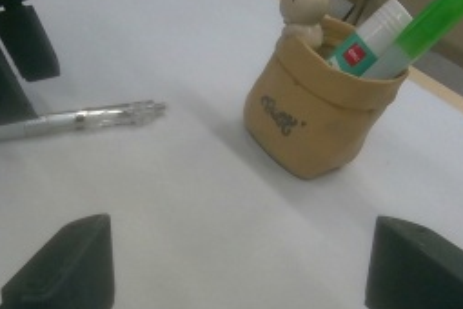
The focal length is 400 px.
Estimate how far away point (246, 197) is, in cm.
24.2
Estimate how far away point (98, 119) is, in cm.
24.8
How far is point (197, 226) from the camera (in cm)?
21.9
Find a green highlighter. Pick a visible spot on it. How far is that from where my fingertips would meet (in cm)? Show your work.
Where the fingertips would meet: at (235, 243), depth ≈ 11.2 cm
Green highlighter: at (442, 15), depth ≈ 19.5 cm
Ahead = object depth - fingertip depth = 19.5 - 11.2 = 8.3 cm
Right of the fingertips ≈ 11.0 cm
Down from the fingertips ≈ -10.7 cm
Distance = √(ahead² + right² + down²) = √(8.3² + 11.0² + (-10.7)²) = 17.4 cm
